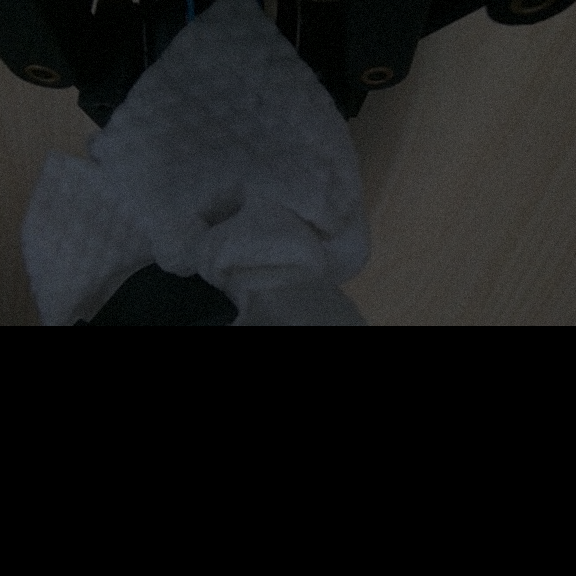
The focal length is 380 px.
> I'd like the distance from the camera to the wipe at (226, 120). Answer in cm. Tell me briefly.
Close to 5.8 centimetres.
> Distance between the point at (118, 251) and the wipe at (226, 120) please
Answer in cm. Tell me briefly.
About 3.2 centimetres.
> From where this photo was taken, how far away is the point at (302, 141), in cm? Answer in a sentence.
I'd estimate 5.9 centimetres.
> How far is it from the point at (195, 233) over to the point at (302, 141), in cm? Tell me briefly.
About 2.2 centimetres, straight-line.
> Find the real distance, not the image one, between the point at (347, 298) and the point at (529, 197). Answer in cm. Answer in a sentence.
It's about 13.5 centimetres.
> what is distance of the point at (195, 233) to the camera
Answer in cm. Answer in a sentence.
It's 6.0 centimetres away.
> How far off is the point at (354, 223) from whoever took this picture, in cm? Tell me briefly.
Maybe 6.1 centimetres.
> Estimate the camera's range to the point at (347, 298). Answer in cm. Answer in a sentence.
It's about 5.8 centimetres away.
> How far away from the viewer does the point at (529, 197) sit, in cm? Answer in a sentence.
The point at (529, 197) sits about 15.9 centimetres away.
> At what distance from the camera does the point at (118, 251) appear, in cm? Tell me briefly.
About 6.6 centimetres.
